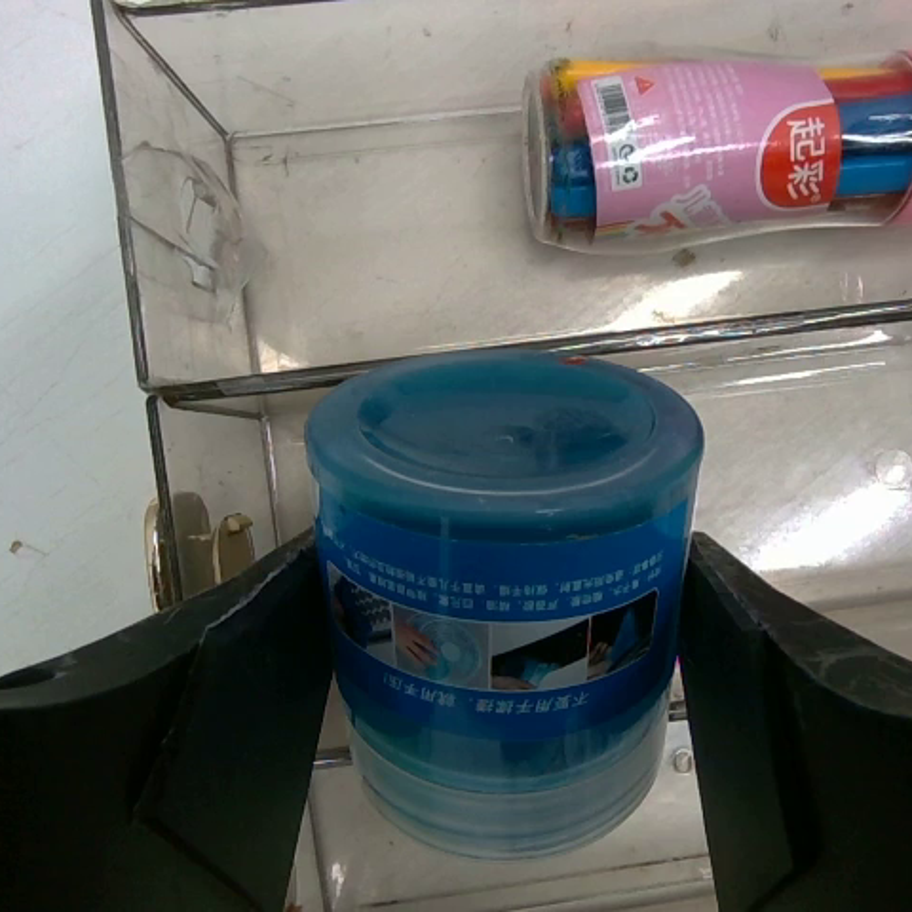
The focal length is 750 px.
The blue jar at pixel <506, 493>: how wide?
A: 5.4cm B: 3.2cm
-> A
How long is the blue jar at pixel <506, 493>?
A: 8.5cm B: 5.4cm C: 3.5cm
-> A
